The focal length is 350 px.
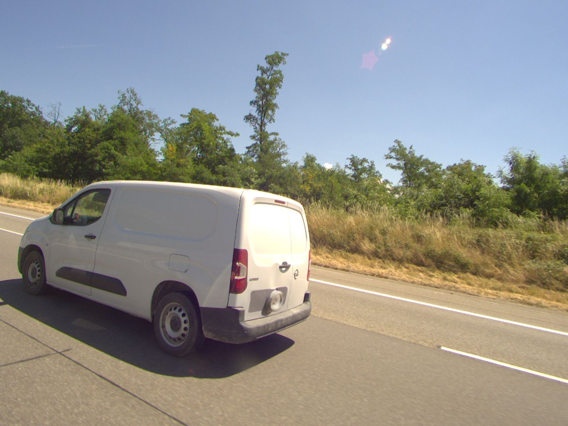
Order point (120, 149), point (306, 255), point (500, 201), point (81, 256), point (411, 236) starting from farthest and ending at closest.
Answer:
point (120, 149) > point (500, 201) > point (411, 236) > point (81, 256) > point (306, 255)

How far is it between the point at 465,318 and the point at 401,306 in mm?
1342

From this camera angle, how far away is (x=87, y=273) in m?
4.39

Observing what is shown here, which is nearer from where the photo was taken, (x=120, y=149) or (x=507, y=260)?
(x=507, y=260)

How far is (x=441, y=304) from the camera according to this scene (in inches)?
363

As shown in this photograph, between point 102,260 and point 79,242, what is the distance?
1.92 ft

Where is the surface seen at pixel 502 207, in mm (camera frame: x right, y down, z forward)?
(12458, -314, 20300)

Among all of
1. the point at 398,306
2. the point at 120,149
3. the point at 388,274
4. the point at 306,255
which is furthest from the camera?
the point at 120,149

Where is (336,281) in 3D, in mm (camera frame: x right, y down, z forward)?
(421, 534, 2825)

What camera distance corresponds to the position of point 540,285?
1232 centimetres

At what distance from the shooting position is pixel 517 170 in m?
23.4

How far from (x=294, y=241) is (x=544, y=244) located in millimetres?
14500

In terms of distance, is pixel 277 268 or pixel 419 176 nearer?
pixel 277 268

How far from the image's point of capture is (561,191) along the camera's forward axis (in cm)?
2081

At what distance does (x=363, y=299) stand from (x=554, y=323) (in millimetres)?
4688

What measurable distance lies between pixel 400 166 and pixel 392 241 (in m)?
32.7

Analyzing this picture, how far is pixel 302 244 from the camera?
10.0 feet

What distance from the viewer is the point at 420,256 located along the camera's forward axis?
48.3 feet

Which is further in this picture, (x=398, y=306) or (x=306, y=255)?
(x=398, y=306)

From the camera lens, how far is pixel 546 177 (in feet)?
68.4

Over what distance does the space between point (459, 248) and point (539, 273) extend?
283 centimetres

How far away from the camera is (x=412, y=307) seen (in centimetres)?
820

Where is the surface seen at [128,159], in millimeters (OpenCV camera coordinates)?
(-16564, -5445, 37031)
